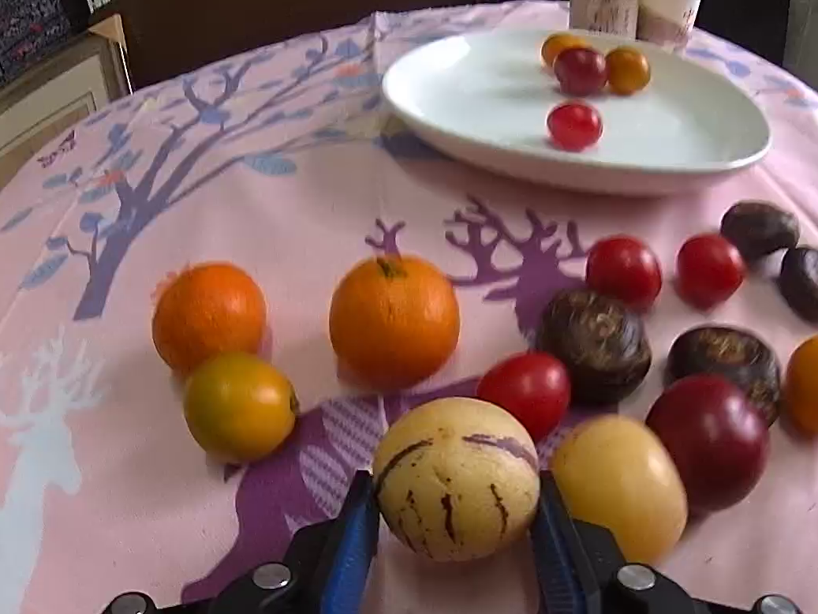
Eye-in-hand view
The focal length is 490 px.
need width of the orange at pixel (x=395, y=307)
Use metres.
0.042
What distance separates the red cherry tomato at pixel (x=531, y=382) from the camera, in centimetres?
14.1
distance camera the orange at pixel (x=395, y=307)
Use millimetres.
147
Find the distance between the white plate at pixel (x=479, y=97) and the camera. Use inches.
11.9
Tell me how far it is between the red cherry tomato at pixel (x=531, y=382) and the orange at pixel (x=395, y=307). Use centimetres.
4.7
